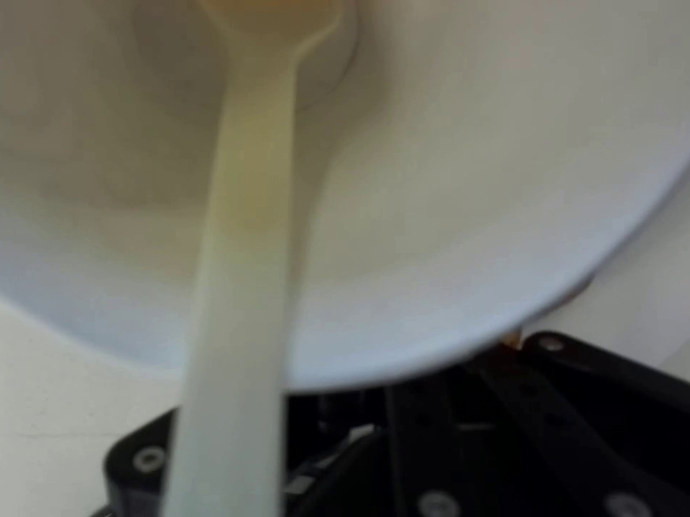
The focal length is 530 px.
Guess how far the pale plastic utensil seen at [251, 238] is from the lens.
Estimated at 2.6 in.
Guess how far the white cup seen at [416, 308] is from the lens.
Estimated at 2.6 in.
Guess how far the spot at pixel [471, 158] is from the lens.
Estimated at 3.3 in.
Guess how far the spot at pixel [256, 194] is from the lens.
Estimated at 2.8 in.
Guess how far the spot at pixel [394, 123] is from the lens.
Estimated at 4.2 in.
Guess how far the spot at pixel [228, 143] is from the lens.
Estimated at 3.0 in.
